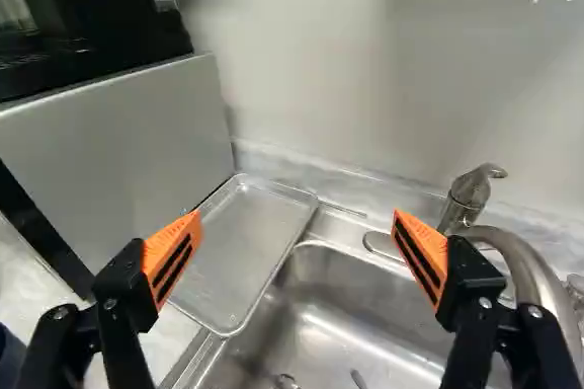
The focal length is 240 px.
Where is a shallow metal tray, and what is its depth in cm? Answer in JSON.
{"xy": [255, 217], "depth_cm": 52.5}
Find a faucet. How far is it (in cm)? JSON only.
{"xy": [538, 287], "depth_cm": 19.8}
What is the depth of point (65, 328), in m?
0.093
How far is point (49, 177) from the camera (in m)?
0.275
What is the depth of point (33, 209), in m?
0.269
